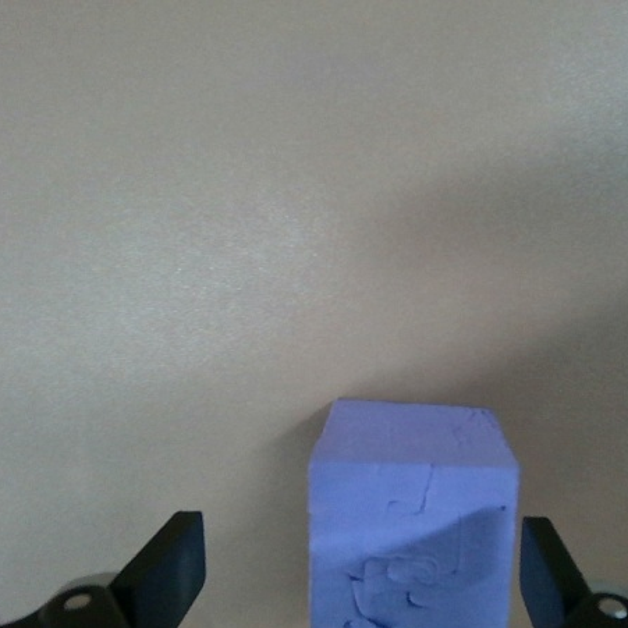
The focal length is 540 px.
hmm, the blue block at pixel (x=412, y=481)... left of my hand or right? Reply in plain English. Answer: Relative to my fingers, the blue block at pixel (x=412, y=481) is on my right.
